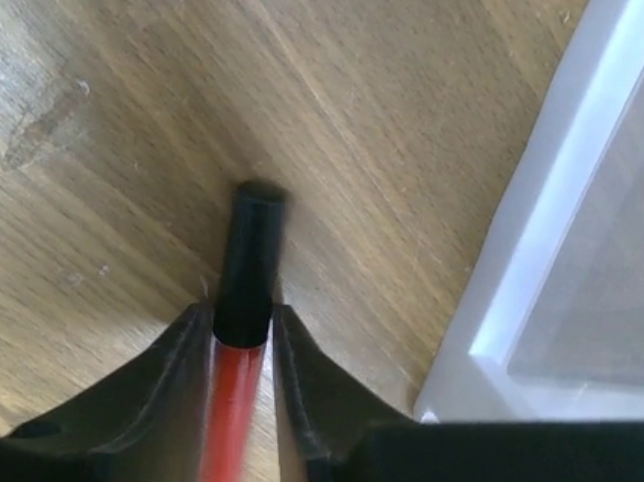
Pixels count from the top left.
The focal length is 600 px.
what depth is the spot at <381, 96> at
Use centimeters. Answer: 13.7 cm
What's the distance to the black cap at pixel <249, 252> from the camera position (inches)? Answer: 5.4 in
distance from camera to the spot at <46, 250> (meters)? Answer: 0.130 m
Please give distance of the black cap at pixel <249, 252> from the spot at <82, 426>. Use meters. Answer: 0.069 m
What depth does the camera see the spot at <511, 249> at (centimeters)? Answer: 15.7 cm
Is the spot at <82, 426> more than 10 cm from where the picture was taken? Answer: no
